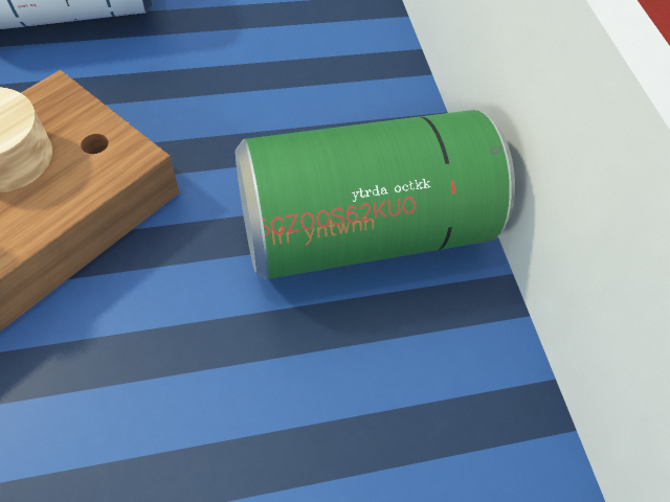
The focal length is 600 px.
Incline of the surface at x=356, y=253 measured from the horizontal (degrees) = 89 degrees
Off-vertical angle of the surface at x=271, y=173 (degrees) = 81 degrees
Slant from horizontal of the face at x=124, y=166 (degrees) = 0 degrees
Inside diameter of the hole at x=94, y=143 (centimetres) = 1.3 centimetres
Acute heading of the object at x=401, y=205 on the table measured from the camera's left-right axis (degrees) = 13 degrees
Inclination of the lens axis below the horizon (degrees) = 58 degrees
